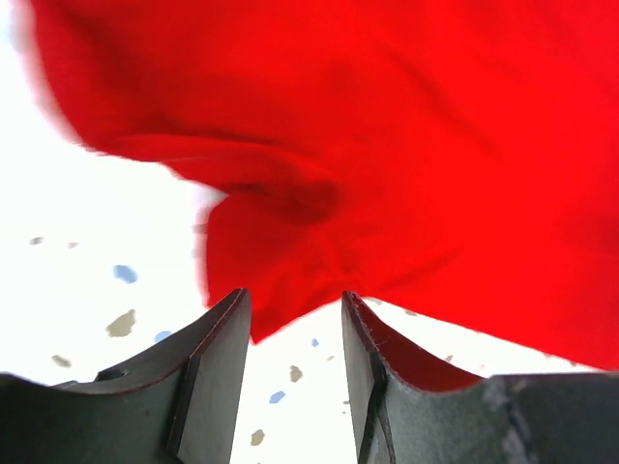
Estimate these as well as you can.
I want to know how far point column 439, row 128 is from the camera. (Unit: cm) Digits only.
21.7
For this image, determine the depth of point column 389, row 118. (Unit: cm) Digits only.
20.8
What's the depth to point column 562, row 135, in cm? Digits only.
23.6
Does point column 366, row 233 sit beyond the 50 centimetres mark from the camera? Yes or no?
no
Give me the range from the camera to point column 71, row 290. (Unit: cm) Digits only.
21.3
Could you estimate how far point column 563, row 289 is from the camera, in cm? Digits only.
30.1
